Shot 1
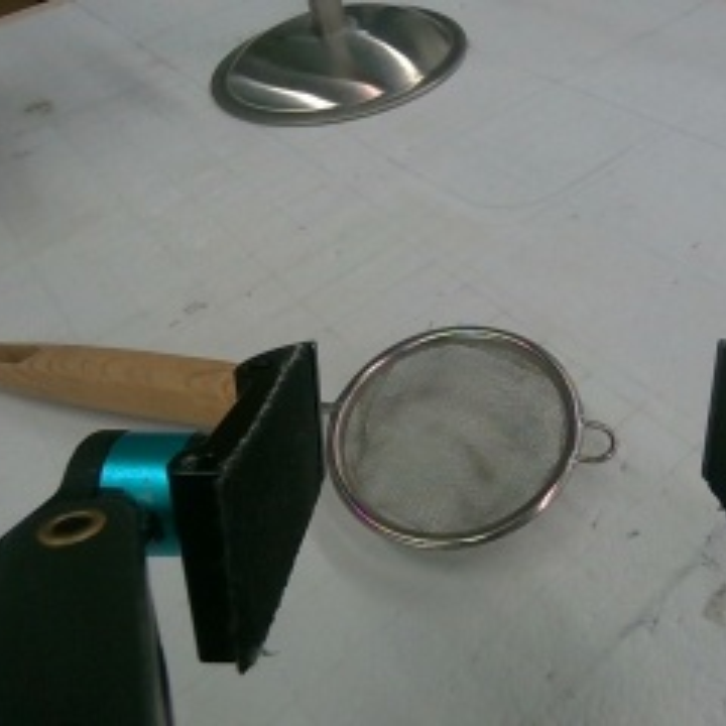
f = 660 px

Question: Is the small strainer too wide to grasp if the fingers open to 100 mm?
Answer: no

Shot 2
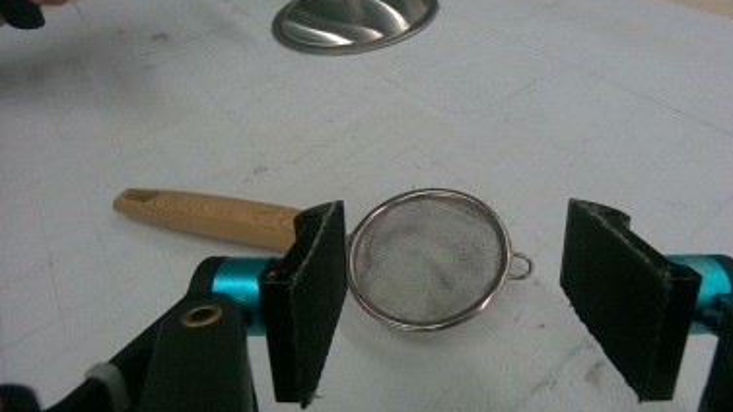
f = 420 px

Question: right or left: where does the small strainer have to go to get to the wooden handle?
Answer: left

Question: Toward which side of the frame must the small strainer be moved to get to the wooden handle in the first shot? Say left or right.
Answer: left

